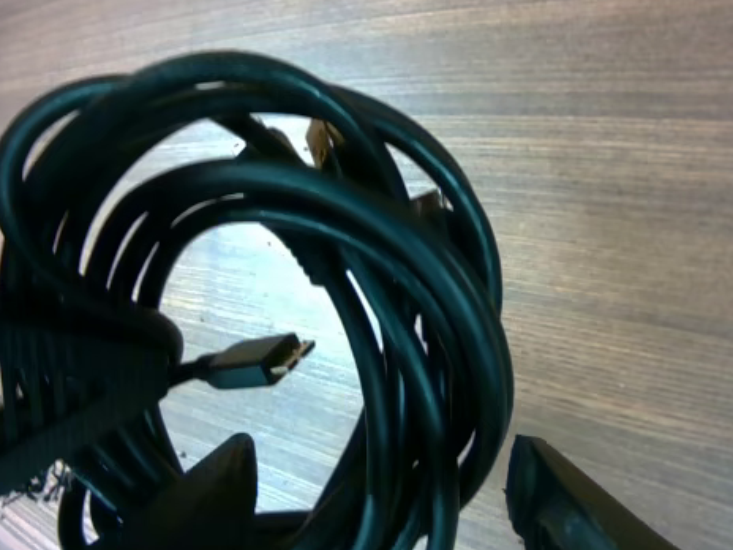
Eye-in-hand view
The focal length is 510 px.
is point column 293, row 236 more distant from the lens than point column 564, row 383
Nope

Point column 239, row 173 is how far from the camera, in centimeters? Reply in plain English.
Looking through the camera, point column 239, row 173 is about 10.7 centimeters away.

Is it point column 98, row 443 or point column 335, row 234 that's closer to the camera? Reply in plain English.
In the comparison between point column 98, row 443 and point column 335, row 234, the closer to the camera is point column 335, row 234.

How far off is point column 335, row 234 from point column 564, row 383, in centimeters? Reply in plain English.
Taking depth into account, point column 564, row 383 and point column 335, row 234 are 19.5 centimeters apart.

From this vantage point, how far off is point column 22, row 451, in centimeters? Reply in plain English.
The camera sees point column 22, row 451 at a depth of 11.5 centimeters.

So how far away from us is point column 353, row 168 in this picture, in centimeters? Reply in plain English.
The distance from the camera to point column 353, row 168 is 10.5 centimeters.

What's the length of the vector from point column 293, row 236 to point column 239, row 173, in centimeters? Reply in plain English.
The straight-line distance between point column 293, row 236 and point column 239, row 173 is 1.7 centimeters.

